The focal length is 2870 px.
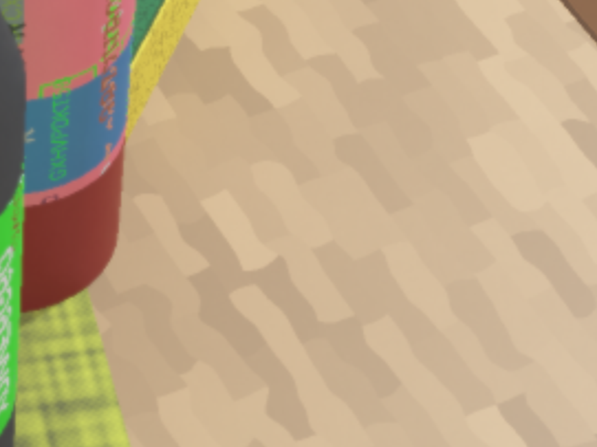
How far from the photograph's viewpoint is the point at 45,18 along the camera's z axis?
2.103 feet

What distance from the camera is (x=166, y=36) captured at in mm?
765

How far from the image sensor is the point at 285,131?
2.518 feet

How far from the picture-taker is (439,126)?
0.774m

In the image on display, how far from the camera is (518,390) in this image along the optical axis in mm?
716

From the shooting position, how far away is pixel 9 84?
0.568m
